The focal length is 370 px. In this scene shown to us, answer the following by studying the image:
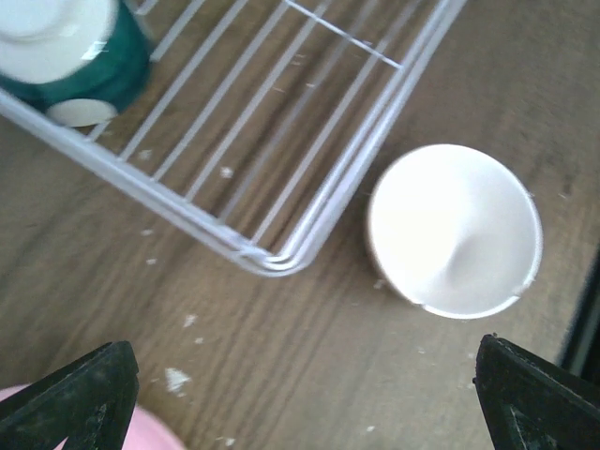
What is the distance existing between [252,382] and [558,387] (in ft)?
0.773

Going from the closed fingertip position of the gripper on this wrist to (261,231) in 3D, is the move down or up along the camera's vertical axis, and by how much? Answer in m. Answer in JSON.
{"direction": "up", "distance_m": 0.032}

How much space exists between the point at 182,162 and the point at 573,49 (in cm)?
38.6

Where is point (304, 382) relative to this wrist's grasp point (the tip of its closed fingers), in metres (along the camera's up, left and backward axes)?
(-0.080, 0.000, -0.177)

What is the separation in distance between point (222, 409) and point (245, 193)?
162 mm

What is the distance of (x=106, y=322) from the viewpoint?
26.7 cm

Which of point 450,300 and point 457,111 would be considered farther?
point 457,111

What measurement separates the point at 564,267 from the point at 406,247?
0.470ft

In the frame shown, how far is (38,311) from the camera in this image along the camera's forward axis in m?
0.264

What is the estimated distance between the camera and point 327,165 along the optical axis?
0.307 m

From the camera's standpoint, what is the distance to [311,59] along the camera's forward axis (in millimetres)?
326

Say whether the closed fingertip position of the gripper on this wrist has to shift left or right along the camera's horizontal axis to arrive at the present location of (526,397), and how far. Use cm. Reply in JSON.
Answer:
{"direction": "right", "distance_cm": 4.5}

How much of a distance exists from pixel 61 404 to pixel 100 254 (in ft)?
0.773

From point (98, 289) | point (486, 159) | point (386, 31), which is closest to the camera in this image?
point (486, 159)

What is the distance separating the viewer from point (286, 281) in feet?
0.937

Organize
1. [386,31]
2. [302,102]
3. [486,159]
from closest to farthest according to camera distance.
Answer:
[486,159] → [302,102] → [386,31]

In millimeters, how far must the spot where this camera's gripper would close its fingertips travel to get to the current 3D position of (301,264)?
194

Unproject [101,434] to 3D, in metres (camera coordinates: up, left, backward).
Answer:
(-0.046, 0.045, -0.080)

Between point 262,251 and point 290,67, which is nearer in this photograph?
point 262,251

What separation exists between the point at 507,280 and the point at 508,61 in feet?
0.739

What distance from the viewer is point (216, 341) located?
0.272 m

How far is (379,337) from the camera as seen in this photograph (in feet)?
0.930

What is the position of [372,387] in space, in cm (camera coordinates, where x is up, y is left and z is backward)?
(-12.0, -5.2, -27.6)

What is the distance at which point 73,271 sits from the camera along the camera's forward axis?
27.2 centimetres

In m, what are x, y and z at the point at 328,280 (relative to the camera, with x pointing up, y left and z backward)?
(-0.041, -0.019, -0.289)

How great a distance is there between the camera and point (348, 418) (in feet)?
0.886

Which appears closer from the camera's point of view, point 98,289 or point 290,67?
point 98,289
